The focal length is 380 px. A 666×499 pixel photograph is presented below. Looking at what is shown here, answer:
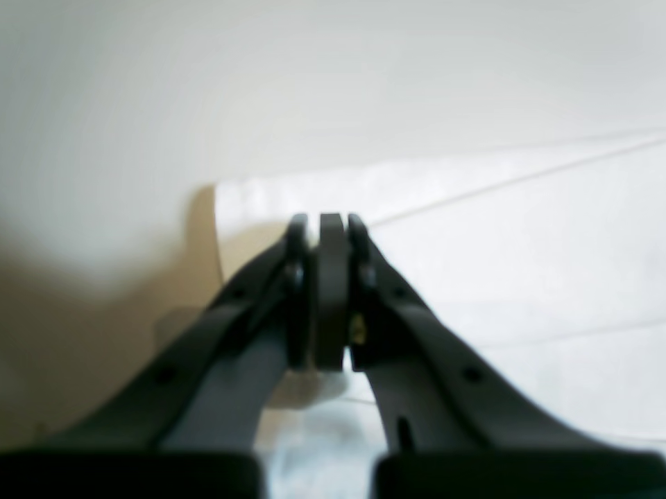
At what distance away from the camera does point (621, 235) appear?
0.16 metres

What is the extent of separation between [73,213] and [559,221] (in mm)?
211

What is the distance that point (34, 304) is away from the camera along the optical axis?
0.17 m

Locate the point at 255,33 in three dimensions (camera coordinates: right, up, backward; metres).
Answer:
(-0.032, 0.089, -0.155)

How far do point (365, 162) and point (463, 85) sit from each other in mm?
50

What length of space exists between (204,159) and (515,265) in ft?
0.46

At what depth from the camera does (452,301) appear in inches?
6.48

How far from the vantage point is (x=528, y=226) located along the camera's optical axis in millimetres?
161

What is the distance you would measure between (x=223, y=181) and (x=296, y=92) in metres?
0.05

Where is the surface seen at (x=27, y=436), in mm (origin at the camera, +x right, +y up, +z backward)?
(-151, -93, -179)

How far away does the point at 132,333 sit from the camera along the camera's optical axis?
0.558ft

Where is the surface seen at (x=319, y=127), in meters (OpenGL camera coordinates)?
(-0.006, 0.051, -0.157)

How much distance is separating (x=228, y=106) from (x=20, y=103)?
95 millimetres

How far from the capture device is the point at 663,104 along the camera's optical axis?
15.0 centimetres

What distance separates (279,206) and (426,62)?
8.3cm

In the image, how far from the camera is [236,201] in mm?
161

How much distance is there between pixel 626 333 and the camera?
16.1 centimetres

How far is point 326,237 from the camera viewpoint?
10.7 cm
